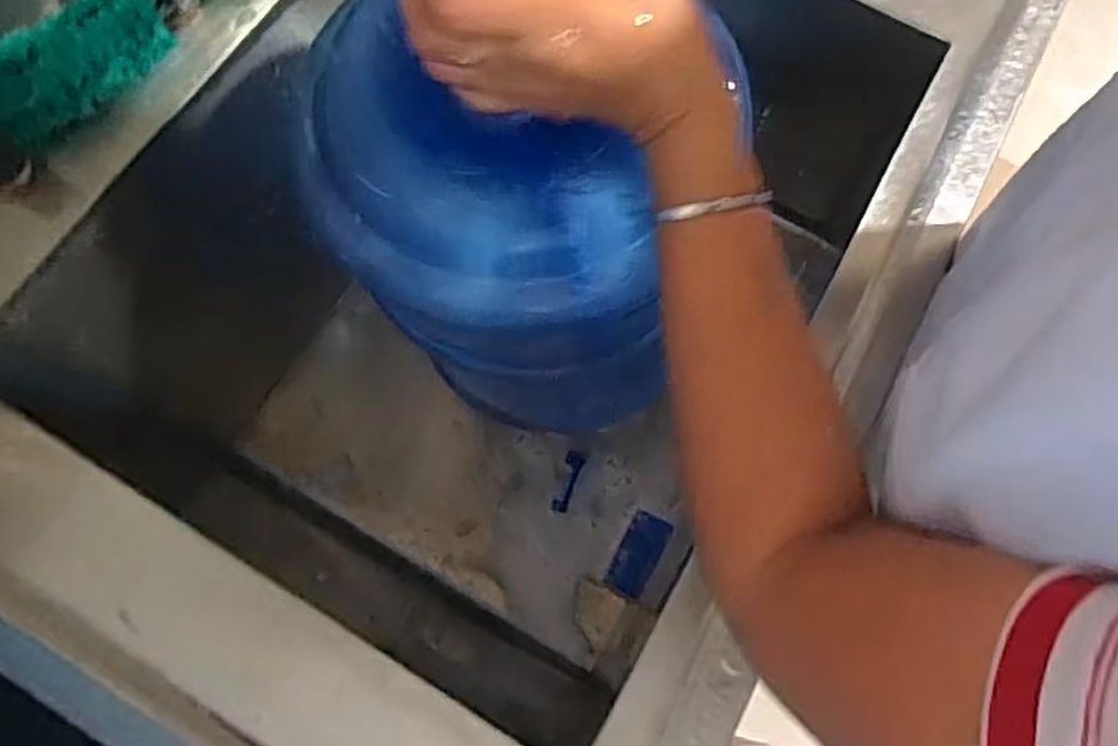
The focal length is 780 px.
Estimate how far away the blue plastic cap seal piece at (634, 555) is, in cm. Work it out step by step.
Edges: (658, 515), (618, 595)
Real span ≈ 8.5 cm
Apparent span = √((658 - 618)² + (595 - 515)²) = 89 px
Depth = focal length × real span / apparent span = 780 × 8.5 / 89 = 74.5 cm
